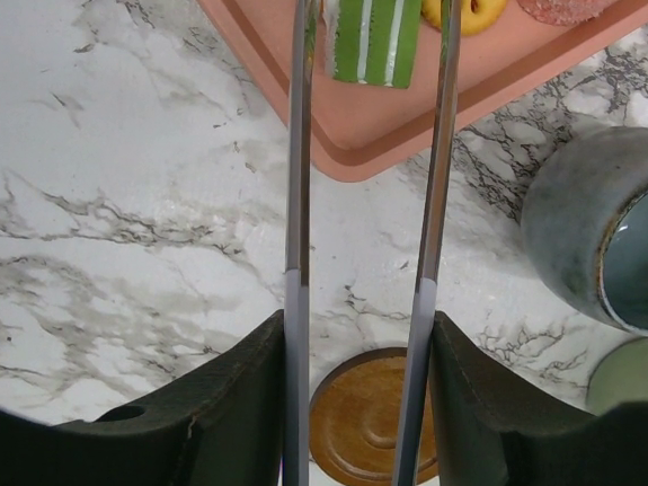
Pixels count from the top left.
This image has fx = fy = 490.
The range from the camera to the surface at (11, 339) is twelve inches.
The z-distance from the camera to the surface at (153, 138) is ten inches.
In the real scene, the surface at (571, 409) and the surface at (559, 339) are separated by ten inches, point to point.
